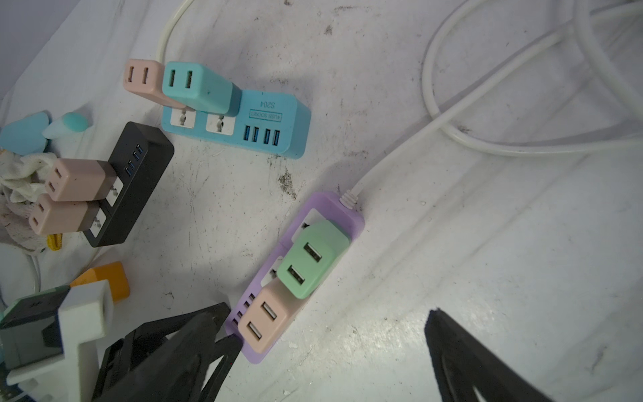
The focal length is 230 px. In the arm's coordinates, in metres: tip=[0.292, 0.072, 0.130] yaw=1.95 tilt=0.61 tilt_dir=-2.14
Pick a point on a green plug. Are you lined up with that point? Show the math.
Green plug: at (315, 259)
Going straight down, the gripper lands at: (363, 256)
Error right in the image ≈ -0.025 m
Error up in the image ≈ 0.009 m
Image right, in the arm's axes = (cos(yaw), sin(yaw)) = (cos(1.95), sin(1.95)) = (-0.370, 0.929)
Image up, in the arm's axes = (-sin(yaw), cos(yaw)) = (-0.929, -0.370)
Move = error right × image right + error up × image up = -0.025 × (-0.370, 0.929) + 0.009 × (-0.929, -0.370) = (0.001, -0.027) m
Goal = tip + move = (0.292, 0.072) + (0.001, -0.027) = (0.293, 0.045) m
Length of the move = √(0.001² + (-0.027)²) = 0.027 m
Lined up (within 0.02 m)? 0.027 ≥ 0.02, so no
